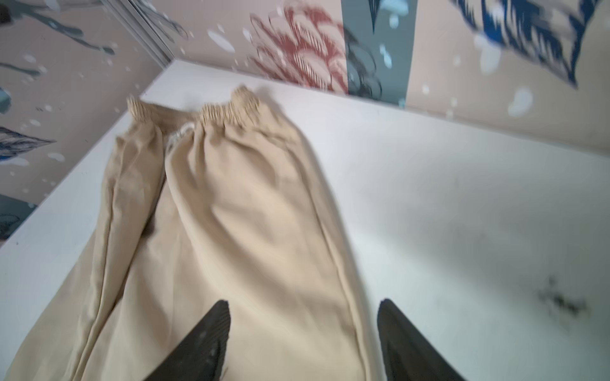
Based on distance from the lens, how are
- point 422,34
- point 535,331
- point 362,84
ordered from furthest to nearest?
point 362,84
point 422,34
point 535,331

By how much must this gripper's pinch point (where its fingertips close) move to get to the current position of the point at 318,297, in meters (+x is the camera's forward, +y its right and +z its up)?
(0.124, 0.016, -0.054)

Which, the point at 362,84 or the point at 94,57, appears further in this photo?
the point at 94,57

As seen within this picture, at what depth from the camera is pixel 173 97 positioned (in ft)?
1.58

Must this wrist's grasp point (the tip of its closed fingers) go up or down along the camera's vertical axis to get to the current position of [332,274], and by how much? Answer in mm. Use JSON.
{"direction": "down", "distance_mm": 35}

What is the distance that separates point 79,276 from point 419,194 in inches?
19.73

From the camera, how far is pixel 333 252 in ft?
0.76

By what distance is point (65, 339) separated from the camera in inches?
11.47

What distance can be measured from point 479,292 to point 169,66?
2.545 feet

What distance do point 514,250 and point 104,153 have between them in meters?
0.69

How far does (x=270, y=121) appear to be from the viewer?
0.34m

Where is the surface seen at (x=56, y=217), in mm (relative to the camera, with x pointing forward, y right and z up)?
(419, -485, -57)

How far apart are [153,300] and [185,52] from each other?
1.776ft

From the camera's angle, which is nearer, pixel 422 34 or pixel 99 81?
pixel 422 34

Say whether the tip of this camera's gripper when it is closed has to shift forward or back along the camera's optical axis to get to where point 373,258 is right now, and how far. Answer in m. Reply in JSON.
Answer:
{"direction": "forward", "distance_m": 0.124}

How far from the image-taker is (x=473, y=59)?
0.22 m

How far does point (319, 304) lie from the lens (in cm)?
21.5

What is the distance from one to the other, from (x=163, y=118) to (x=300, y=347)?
0.40 metres

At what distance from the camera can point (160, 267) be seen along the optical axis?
280mm

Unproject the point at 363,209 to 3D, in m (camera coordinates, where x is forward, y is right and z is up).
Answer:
(0.244, 0.067, -0.024)

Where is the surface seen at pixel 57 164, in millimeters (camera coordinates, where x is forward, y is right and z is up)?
(508, -588, 50)

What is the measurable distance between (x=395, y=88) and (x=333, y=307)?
0.26m

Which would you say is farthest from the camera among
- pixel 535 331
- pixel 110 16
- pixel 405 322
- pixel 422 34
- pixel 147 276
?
pixel 110 16

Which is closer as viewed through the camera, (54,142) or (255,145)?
(255,145)

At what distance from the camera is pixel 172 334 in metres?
0.24

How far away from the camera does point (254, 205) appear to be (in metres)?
0.28

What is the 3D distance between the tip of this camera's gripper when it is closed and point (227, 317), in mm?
32
